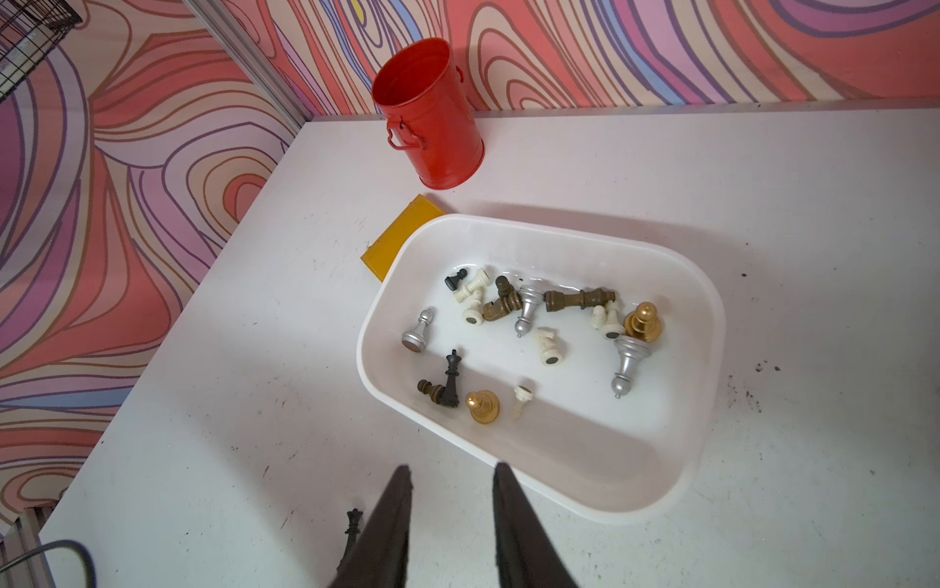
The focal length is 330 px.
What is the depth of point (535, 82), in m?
0.414
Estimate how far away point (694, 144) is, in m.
0.321
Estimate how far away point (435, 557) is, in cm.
25.5
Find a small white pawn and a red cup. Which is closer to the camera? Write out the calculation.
Small white pawn: pixel (543, 335), depth ≈ 28.9 cm
Red cup: pixel (432, 129), depth ≈ 36.1 cm
Depths: 28.9 < 36.1
Closer to the camera: small white pawn
